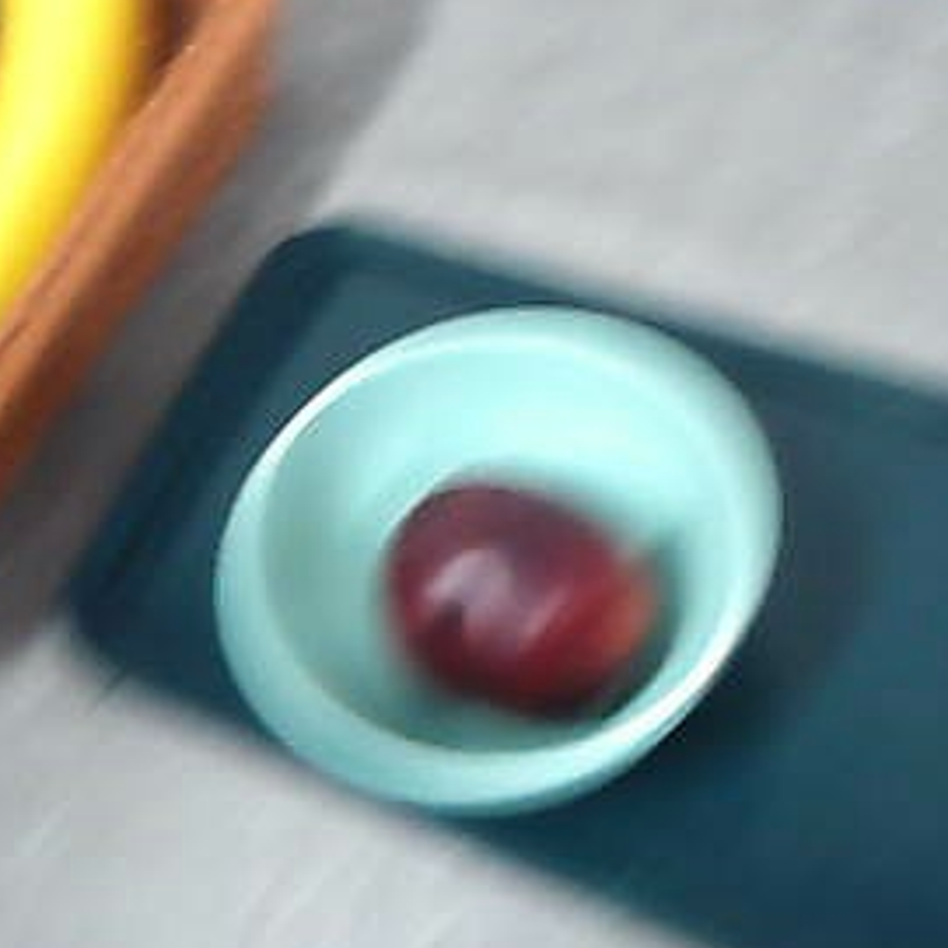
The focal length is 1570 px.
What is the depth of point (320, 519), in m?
0.39
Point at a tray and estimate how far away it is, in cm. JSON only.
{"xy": [879, 813], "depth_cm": 36.4}
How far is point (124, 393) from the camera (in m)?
0.47
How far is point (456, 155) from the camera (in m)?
0.48
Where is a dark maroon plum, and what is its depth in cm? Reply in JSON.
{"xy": [522, 610], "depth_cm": 34.9}
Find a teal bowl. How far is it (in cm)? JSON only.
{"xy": [578, 407], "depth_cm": 38.6}
